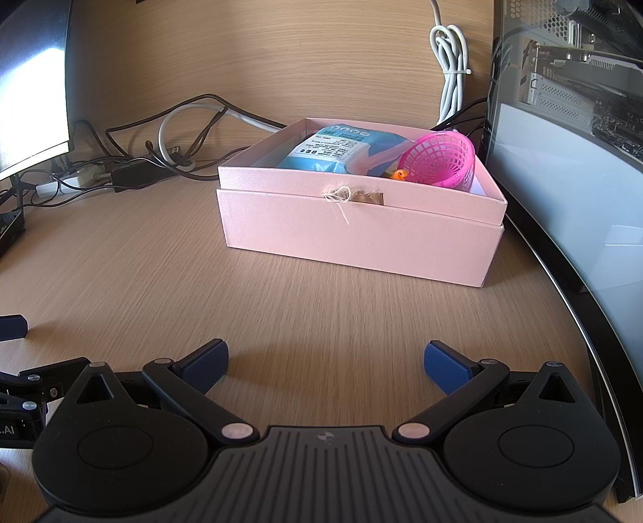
Length of the straight line joining the surface at (324,317) and the surface at (118,74)? [cm]
=> 50.7 centimeters
Tell me the distance from the viewpoint to the surface at (175,145). [cm]
=> 39.8 centimeters
Depth to the surface at (304,208), please. [cm]
=> 19.1 centimeters
Between the surface at (175,145) and the surface at (472,232), how far is it? [cm]
=> 43.9 centimeters
Looking at this photo, is the surface at (472,232) farther from the camera than the surface at (118,74)?
=> no
How much further away from here is the surface at (529,255) than the surface at (458,218)? [cm]
=> 5.9 centimeters
How far does the camera sit from the surface at (324,317)? [cm]
=> 17.5 centimeters
